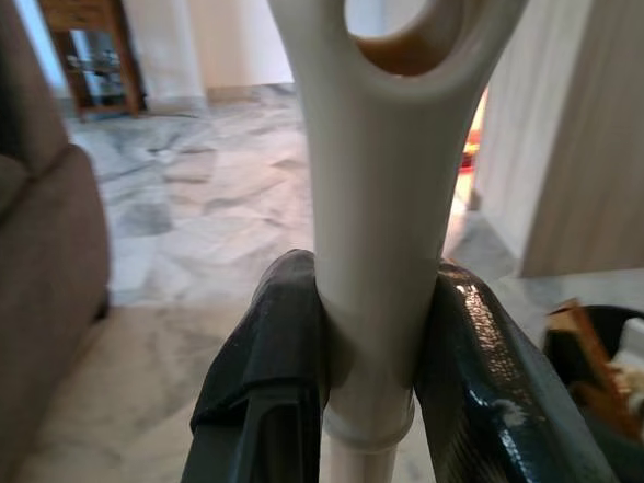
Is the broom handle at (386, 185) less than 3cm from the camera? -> No.
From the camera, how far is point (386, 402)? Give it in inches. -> About 3.4in.
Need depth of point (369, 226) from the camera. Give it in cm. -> About 6.2cm.
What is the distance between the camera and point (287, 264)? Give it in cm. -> About 8.5cm.
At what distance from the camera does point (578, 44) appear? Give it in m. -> About 0.860m.
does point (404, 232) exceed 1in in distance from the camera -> Yes.
